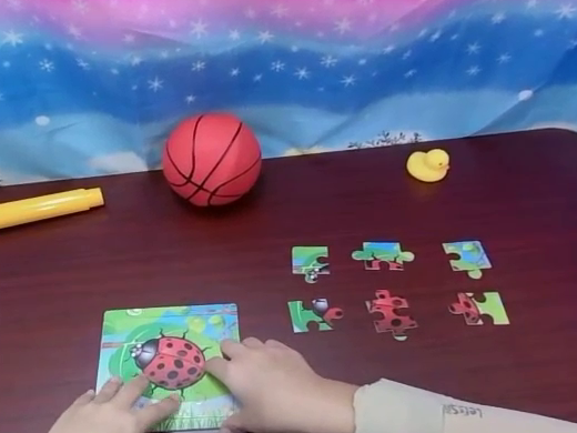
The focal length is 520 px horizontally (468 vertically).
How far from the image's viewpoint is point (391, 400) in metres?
0.38

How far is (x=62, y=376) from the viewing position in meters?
0.50

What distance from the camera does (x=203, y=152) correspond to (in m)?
0.59

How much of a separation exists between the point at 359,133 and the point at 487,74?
170mm

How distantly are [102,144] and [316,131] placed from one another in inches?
11.25

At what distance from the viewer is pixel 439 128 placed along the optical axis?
2.567 ft

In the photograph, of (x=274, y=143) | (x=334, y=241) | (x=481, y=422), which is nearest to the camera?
(x=481, y=422)

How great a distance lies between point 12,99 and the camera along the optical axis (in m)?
0.58

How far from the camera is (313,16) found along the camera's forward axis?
1.821 ft

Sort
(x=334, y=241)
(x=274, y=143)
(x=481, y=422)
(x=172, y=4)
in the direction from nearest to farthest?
(x=481, y=422) < (x=172, y=4) < (x=334, y=241) < (x=274, y=143)

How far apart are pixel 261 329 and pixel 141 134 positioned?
0.31 m

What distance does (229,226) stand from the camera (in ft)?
2.16

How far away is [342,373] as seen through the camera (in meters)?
0.52

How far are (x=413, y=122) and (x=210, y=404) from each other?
0.51 meters

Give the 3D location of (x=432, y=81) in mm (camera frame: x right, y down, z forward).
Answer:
(179, -190, 723)

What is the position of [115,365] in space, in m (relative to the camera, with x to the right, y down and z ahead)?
(-0.179, 0.171, 0.510)

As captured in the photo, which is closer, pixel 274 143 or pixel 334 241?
pixel 334 241

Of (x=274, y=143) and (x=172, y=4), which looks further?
(x=274, y=143)

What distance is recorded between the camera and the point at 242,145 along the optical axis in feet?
2.00

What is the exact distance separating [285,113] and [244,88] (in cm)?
6.9

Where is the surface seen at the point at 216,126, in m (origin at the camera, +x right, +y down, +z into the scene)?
(-0.085, -0.117, 0.613)

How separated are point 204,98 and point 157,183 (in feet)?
0.49
